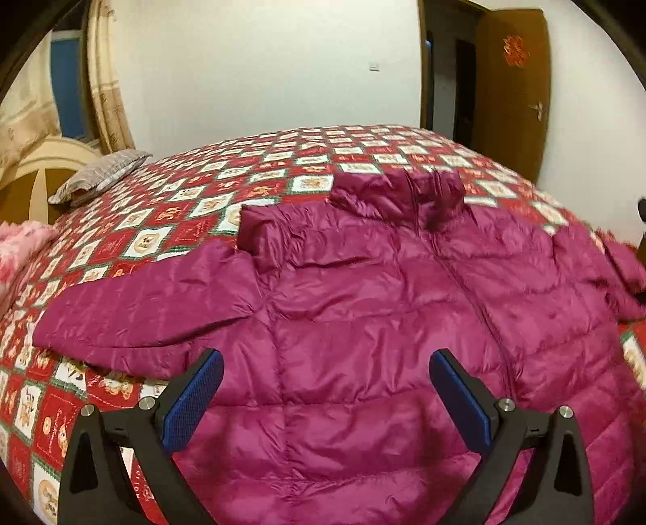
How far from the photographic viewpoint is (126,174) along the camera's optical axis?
2.862 feet

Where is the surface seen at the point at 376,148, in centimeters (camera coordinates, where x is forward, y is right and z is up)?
(60.9, 13.0, 36.2)

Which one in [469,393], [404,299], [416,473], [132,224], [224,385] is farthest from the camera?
[132,224]

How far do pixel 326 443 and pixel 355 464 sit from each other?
21 mm

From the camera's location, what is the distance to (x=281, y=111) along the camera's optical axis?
151.7 cm

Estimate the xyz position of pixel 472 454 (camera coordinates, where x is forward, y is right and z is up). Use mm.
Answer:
(102, 83, -99)

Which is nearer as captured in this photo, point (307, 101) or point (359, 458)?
point (359, 458)

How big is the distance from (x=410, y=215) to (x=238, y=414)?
0.258m

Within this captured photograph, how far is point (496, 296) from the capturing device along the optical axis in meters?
0.190

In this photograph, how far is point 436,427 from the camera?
117 millimetres

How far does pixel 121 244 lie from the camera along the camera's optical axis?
332 millimetres

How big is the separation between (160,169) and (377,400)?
1057 millimetres

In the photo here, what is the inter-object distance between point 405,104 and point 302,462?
2.250m

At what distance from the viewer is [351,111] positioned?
160.8cm

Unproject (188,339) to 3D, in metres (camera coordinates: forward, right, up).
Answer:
(0.171, -0.108, -0.045)

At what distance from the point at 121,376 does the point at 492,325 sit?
0.325 metres

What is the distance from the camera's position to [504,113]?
58.20 inches

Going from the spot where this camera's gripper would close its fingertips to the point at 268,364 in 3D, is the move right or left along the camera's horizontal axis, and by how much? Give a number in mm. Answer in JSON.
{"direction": "left", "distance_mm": 38}

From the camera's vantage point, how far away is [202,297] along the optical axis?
196 mm

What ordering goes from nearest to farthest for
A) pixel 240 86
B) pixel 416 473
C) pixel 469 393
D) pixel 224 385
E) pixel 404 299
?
pixel 469 393, pixel 416 473, pixel 224 385, pixel 404 299, pixel 240 86

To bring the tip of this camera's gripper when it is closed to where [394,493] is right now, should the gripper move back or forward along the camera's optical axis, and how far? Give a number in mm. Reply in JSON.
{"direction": "back", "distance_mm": 37}

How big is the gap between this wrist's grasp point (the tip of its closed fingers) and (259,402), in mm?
59

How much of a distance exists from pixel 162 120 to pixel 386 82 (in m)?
1.739

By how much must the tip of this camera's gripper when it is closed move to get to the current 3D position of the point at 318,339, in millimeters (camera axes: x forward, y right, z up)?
(38, -6, -4)

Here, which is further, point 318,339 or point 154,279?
point 154,279

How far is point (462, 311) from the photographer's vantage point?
18.0 cm

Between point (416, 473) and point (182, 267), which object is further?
point (182, 267)
